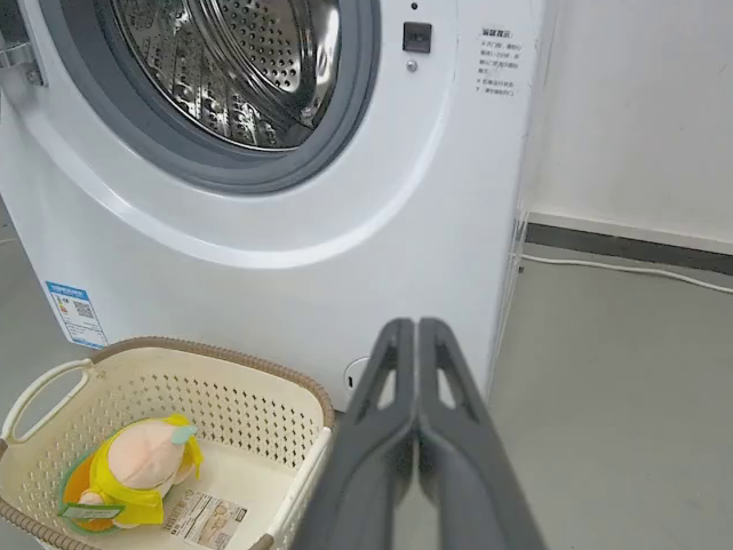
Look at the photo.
the spot at column 140, row 277 camera distance ... 70.2 cm
the spot at column 396, row 95 camera distance ... 48.2 cm
the spot at column 191, row 385 camera distance ... 67.1 cm
the spot at column 694, row 374 camera distance ... 79.9 cm
